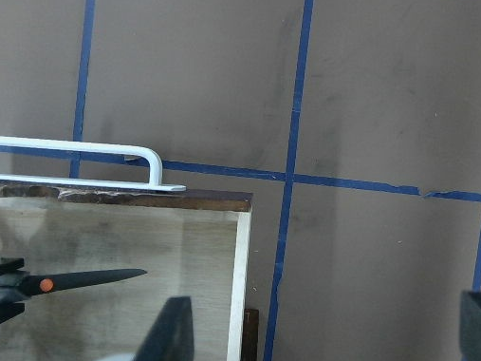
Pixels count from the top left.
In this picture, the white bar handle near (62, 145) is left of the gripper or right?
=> left
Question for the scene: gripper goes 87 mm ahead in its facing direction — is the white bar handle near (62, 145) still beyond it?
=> yep
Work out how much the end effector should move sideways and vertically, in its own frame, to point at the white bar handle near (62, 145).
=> 193 mm to the left and 38 mm up
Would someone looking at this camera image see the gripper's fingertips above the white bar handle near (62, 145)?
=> nope
